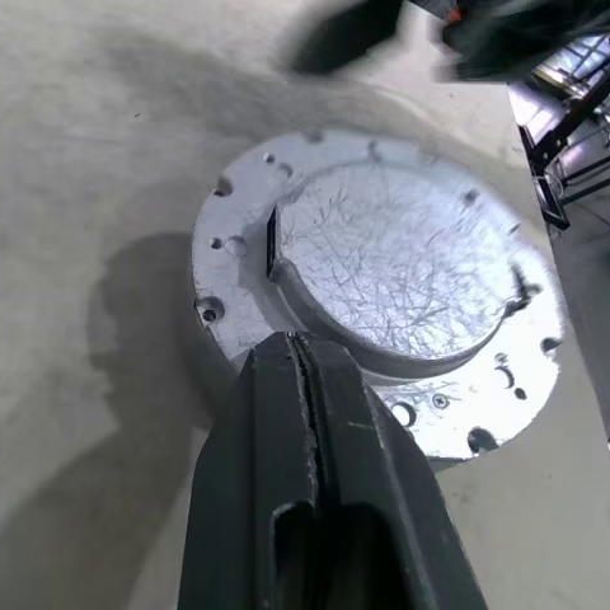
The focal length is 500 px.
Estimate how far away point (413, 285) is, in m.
0.117
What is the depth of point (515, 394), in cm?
11.2
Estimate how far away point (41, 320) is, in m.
0.116
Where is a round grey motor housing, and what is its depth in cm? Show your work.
Position in the image: (357, 240)
Endpoints: (191, 238), (562, 338)
Size in pixels = √((562 - 191)² + (338 - 238)²) = 384 px
Real size ≈ 9.3 cm
Depth = focal length · real size / size in pixels = 500 · 9.3 / 384 = 12.1 cm
